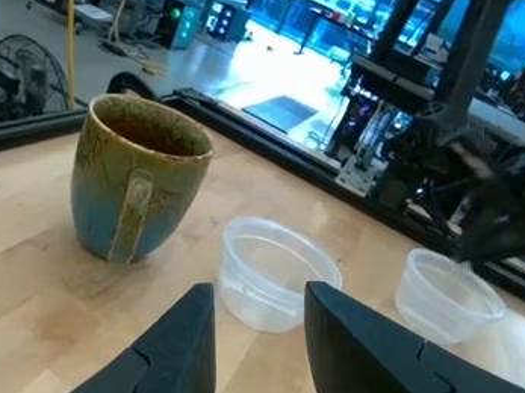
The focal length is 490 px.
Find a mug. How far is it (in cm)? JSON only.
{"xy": [149, 191], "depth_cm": 31.7}
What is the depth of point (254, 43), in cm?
465.0
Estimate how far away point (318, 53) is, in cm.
436.1
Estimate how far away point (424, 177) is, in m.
0.704
